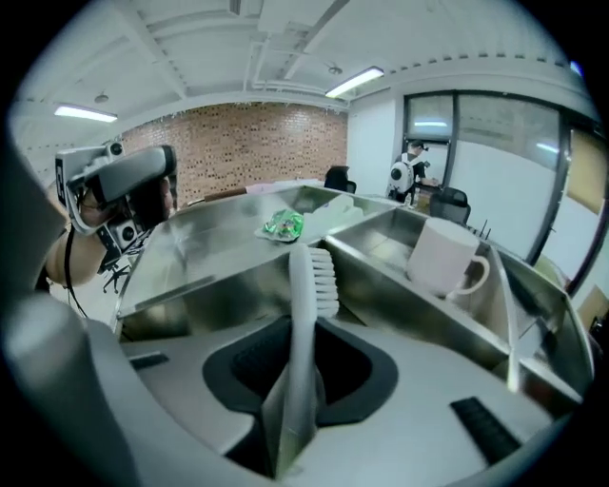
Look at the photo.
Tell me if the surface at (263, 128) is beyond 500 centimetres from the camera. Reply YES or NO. NO
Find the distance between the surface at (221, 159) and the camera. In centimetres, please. Estimated at 248 centimetres.
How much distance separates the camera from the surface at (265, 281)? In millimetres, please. Depth: 142 millimetres.
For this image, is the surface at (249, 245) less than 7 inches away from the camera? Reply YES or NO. NO
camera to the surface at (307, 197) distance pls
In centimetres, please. About 53 centimetres.
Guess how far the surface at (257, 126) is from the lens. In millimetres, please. Maybe 2363 millimetres.
